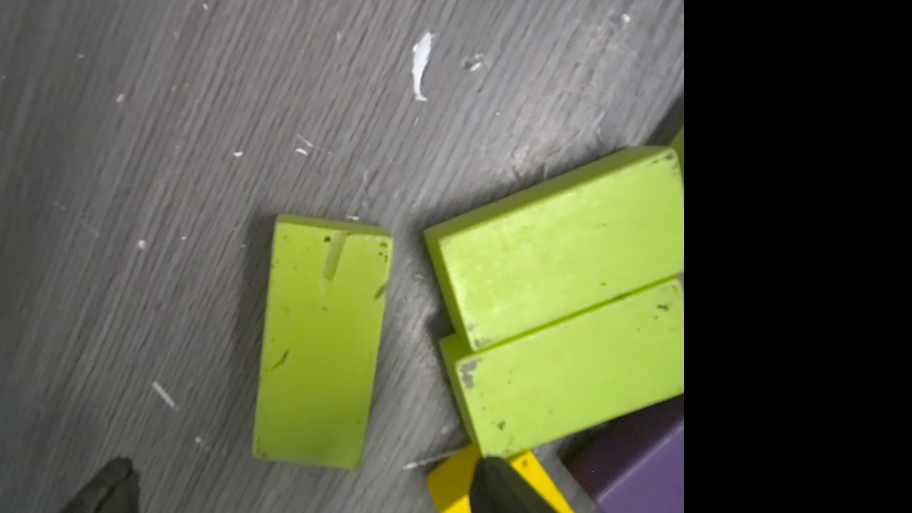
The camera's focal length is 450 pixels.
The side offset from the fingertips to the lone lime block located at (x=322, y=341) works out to 0.006 m to the right.
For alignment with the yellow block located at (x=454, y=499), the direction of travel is right.
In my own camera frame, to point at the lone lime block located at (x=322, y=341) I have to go up.
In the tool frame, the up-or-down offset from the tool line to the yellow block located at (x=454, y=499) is 0.027 m down.
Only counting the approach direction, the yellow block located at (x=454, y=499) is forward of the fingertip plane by 0.015 m.
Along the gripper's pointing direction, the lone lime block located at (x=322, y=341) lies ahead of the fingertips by 0.026 m.
